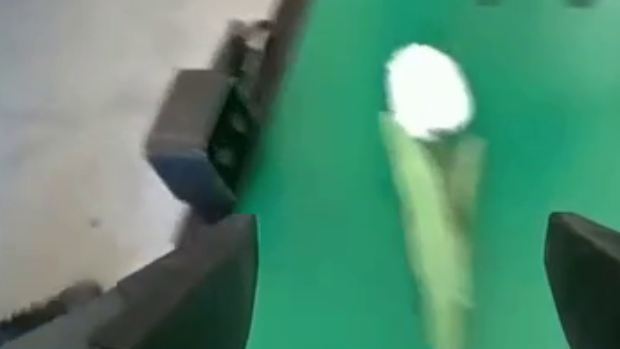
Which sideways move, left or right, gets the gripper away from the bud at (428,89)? left
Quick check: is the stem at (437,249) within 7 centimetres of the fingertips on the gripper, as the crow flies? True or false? false
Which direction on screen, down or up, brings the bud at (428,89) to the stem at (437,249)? down
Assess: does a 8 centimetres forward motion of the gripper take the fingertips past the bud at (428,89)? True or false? false
